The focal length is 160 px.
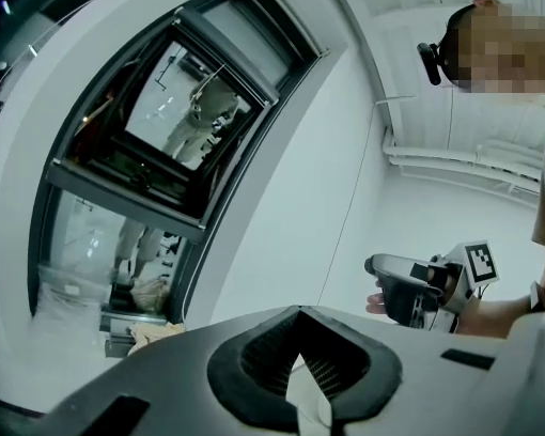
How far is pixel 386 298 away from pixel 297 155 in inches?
26.01

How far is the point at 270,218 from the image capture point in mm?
685

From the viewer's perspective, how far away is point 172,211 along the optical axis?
693 mm

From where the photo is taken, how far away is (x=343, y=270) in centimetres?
129.7

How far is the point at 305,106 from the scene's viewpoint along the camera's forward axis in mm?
713

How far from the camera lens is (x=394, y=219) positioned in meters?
1.49

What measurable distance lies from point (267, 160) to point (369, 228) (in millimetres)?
1419

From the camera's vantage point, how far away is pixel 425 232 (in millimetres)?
1219

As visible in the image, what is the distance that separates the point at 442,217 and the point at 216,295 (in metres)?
2.08

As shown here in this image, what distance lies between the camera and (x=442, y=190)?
3.957ft

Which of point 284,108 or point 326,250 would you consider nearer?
point 284,108

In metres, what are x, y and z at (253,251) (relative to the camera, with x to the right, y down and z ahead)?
(-0.079, 0.138, 0.659)

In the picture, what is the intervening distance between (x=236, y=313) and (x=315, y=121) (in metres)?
0.99

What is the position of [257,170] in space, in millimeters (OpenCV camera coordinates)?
(-75, -222, 750)

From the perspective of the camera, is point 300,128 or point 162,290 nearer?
point 300,128

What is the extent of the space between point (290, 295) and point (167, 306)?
80.5 centimetres

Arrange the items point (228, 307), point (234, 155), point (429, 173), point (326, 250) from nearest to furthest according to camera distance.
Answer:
point (228, 307) → point (234, 155) → point (326, 250) → point (429, 173)

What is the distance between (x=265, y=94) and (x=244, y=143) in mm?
318

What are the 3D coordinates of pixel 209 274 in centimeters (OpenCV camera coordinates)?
(-28.9, 25.0, 70.0)

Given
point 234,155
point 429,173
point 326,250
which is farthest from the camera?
point 429,173

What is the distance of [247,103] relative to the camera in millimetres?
857

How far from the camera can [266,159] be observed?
0.73 m
